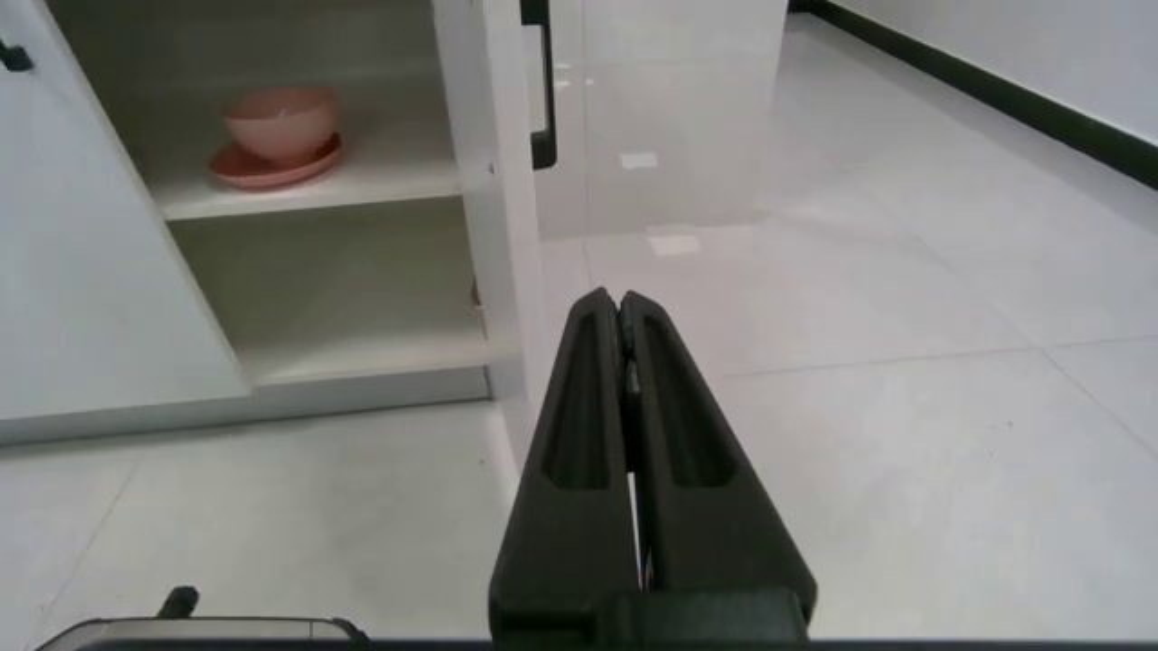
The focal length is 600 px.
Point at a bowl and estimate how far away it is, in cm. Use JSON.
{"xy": [263, 118], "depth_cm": 78.6}
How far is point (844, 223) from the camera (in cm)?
133.9
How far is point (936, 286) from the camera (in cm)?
117.3
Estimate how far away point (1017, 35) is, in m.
1.752
